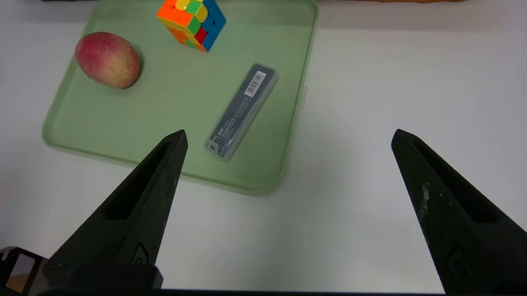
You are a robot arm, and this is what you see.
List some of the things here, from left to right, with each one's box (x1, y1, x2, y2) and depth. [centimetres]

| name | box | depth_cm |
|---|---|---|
| green plastic tray | [42, 0, 318, 194] | 37.0 |
| rubik's cube | [157, 0, 226, 52] | 33.4 |
| gray rectangular box | [205, 63, 278, 160] | 31.6 |

